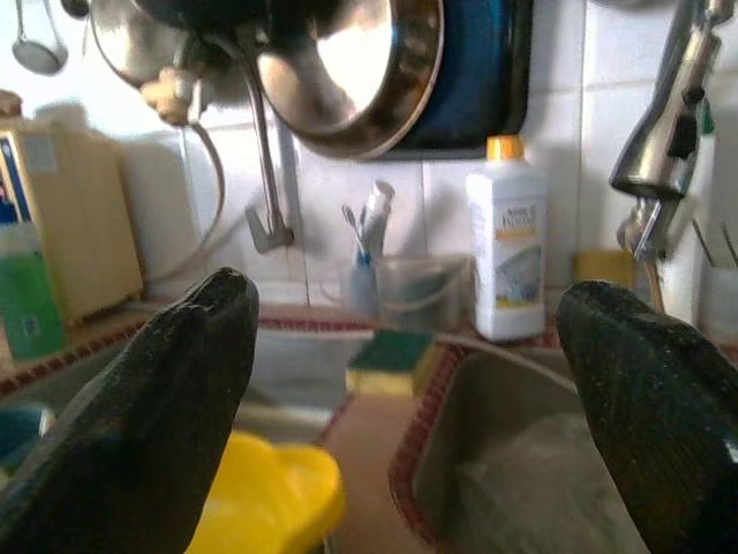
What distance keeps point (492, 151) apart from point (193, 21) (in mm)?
368

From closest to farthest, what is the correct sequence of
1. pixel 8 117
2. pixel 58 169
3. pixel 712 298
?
pixel 712 298
pixel 58 169
pixel 8 117

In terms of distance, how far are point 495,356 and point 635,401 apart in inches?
18.73

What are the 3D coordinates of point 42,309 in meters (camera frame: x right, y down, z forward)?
(-0.422, 0.052, 0.592)

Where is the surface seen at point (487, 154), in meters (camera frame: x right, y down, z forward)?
(0.143, -0.142, 0.571)

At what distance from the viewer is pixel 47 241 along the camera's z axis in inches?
25.06

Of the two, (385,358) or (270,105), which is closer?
(385,358)

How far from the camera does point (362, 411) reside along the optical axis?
16.52 inches

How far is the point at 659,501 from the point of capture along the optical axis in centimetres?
6.8

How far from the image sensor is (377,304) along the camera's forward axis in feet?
1.869

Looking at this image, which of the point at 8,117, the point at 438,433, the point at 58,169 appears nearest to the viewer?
the point at 438,433

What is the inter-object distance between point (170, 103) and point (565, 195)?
0.463 metres

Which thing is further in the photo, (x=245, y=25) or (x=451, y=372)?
(x=245, y=25)

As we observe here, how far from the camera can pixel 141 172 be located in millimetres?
775

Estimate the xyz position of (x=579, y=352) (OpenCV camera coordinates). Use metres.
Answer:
(0.041, 0.016, 0.091)

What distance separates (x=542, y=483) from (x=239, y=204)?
557mm

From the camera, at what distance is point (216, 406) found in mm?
78

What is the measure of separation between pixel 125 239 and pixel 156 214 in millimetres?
65

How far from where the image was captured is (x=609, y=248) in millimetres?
559

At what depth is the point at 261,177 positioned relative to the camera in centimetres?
69.9

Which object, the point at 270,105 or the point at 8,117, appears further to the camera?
the point at 8,117

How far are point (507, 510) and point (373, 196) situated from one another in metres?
0.365

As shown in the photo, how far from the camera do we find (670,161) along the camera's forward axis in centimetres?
32.0
